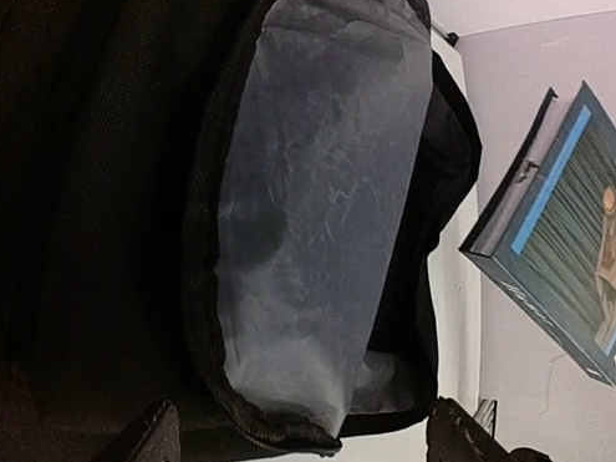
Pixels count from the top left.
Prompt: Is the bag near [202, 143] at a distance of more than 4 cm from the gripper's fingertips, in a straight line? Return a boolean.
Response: True

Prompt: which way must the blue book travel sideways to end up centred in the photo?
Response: Left.

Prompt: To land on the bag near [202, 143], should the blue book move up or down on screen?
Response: Up.

